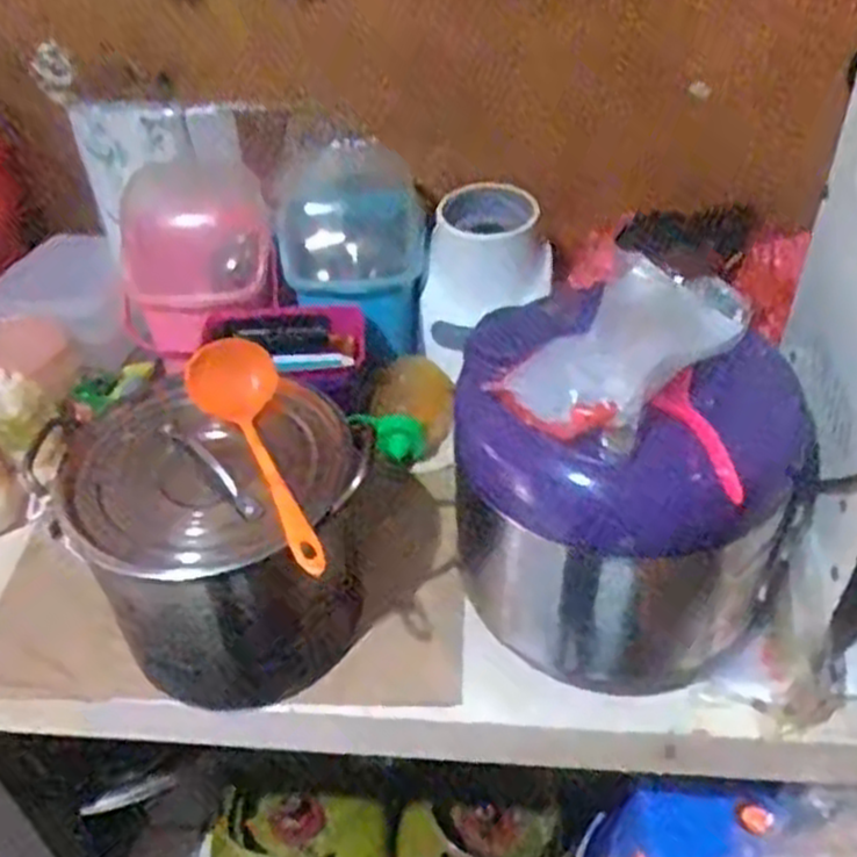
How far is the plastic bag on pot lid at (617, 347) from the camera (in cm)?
67.1
